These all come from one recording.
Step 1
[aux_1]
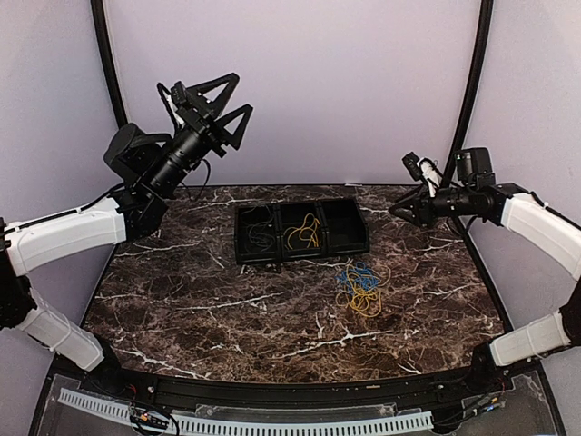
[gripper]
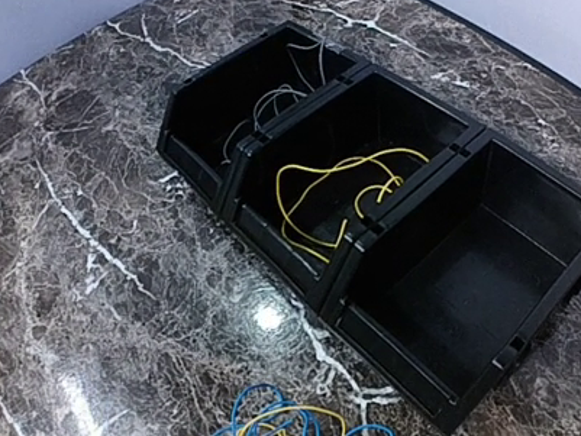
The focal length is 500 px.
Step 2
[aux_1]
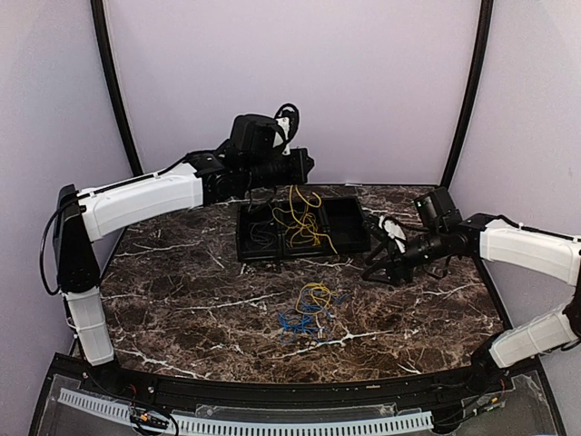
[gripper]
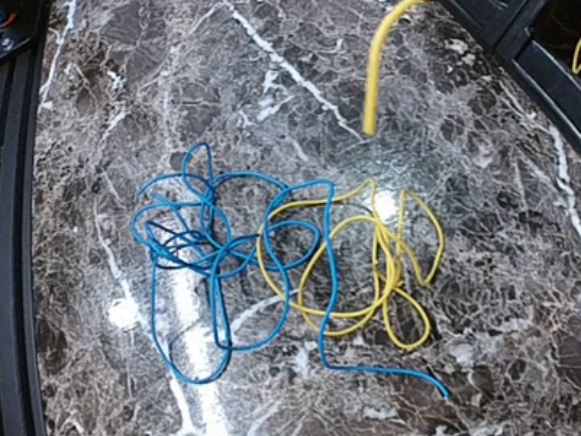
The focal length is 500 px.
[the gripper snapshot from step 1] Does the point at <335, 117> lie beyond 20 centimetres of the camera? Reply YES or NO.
YES.

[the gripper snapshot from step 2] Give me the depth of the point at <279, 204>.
28.8 centimetres.

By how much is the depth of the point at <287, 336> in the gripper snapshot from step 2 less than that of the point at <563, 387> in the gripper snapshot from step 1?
4.3 centimetres.

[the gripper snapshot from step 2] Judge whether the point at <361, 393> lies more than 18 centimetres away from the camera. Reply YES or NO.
YES.

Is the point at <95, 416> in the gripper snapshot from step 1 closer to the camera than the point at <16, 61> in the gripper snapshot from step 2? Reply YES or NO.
YES.

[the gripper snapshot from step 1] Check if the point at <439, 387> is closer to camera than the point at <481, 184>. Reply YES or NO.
YES.

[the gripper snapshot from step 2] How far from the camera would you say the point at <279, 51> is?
34.6 centimetres.

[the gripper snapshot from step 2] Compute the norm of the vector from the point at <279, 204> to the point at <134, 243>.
9.5 centimetres.

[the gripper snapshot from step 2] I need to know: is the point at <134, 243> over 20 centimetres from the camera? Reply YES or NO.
YES.

